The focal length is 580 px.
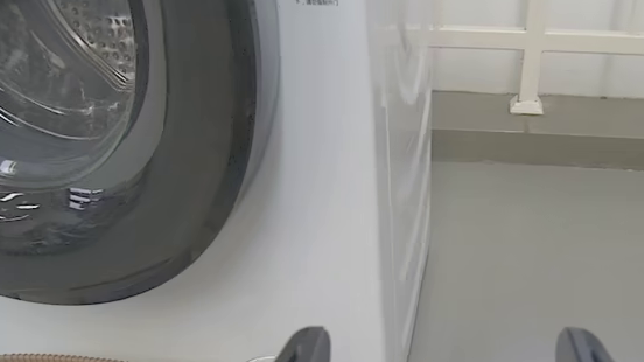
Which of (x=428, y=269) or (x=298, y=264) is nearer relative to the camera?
(x=298, y=264)

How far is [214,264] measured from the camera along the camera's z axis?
20.23 inches

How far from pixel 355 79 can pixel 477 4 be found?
2.887 feet

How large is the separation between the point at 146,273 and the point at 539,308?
1.755 feet

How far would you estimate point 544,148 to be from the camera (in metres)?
1.155

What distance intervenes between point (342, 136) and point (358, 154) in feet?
0.059

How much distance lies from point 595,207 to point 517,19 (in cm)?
42.3

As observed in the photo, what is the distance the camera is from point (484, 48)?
3.853 ft

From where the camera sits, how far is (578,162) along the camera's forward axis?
1.149m

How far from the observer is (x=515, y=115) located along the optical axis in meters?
1.220

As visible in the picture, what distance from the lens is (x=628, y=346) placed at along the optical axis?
67.9 cm

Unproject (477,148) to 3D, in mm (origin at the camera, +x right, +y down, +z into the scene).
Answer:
(321, -69, 1188)

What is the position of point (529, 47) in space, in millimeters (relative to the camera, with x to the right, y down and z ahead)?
(411, -270, 1143)

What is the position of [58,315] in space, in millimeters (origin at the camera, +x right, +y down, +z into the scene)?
(-254, 132, 594)

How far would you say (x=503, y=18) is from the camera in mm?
1175

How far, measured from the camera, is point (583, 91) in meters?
1.301

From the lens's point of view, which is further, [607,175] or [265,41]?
[607,175]

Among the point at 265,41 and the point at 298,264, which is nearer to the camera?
the point at 265,41

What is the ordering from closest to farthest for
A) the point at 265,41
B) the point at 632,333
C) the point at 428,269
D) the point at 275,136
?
the point at 265,41 < the point at 275,136 < the point at 632,333 < the point at 428,269

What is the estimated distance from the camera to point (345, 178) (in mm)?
438

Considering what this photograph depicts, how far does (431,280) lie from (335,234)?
0.426 metres

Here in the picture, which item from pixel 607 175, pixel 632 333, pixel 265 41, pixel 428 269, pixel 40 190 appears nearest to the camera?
pixel 265 41

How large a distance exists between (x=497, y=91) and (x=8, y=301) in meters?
1.032
